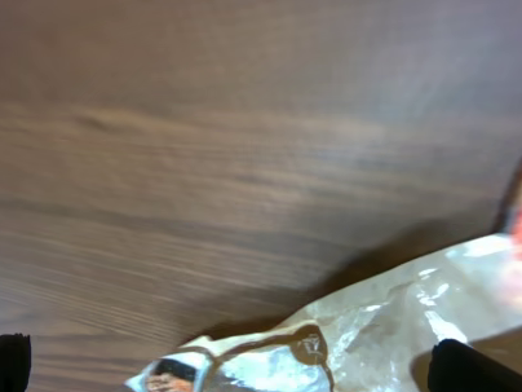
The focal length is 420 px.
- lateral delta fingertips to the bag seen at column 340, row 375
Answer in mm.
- 58 mm to the right
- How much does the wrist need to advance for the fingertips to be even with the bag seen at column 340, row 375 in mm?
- 94 mm
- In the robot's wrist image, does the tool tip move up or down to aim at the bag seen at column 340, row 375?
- down
